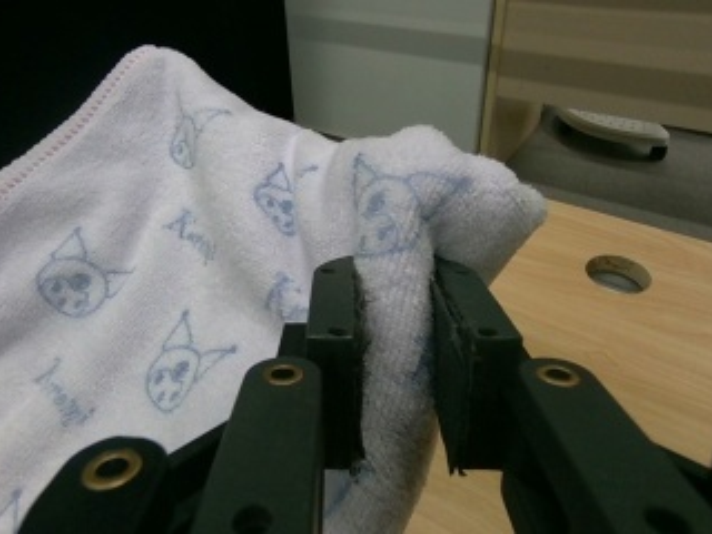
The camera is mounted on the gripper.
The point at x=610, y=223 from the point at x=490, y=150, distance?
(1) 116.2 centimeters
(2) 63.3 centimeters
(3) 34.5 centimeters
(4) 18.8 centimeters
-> (1)
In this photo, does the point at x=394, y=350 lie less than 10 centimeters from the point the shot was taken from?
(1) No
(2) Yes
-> (2)
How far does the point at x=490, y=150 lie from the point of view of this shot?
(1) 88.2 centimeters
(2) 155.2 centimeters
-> (2)
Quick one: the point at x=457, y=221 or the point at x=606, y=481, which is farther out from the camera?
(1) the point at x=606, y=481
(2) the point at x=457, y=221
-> (2)
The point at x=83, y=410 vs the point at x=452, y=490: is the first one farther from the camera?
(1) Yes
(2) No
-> (2)
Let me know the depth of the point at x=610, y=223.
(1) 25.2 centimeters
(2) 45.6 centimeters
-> (2)
